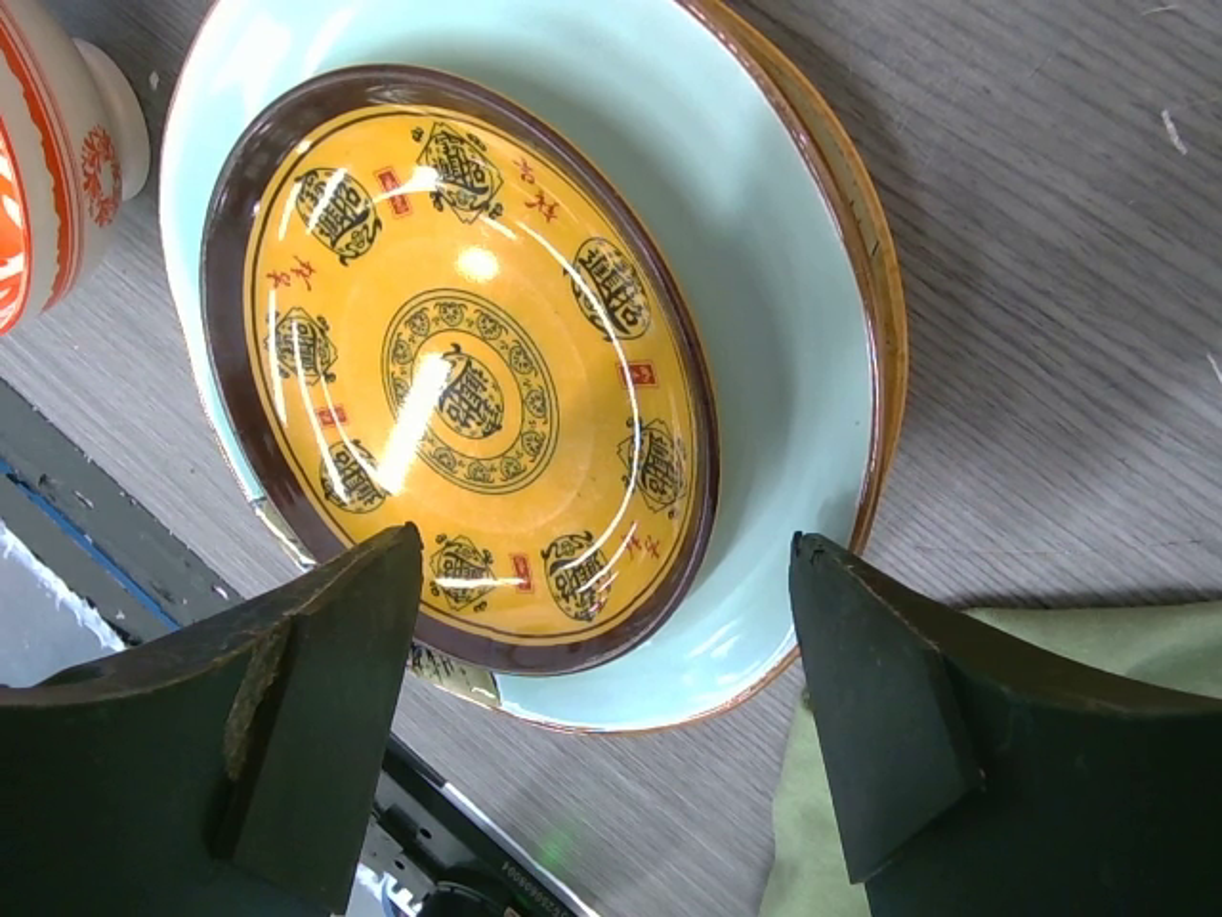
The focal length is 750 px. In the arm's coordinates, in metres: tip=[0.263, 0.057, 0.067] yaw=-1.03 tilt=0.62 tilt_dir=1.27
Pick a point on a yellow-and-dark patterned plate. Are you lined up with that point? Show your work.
Yellow-and-dark patterned plate: pixel (455, 348)
Spot straight below the gripper: (648, 496)
Offset right in the picture ~ -0.055 m
Offset up in the picture ~ 0.026 m
Picture right, in the arm's axes = (cos(yaw), sin(yaw)) = (cos(-1.03), sin(-1.03)) = (0.515, -0.857)
Picture up, in the arm's axes = (-sin(yaw), cos(yaw)) = (0.857, 0.515)
Move = offset right * picture right + offset up * picture up = -0.055 * (0.515, -0.857) + 0.026 * (0.857, 0.515) = (-0.006, 0.061) m
New position = tip + move = (0.263, 0.057) + (-0.006, 0.061) = (0.257, 0.118) m
Distance to move = sqrt((-0.006)**2 + 0.061**2) = 0.061 m
Lined up (within 0.02 m)? 0.061 >= 0.02, so no
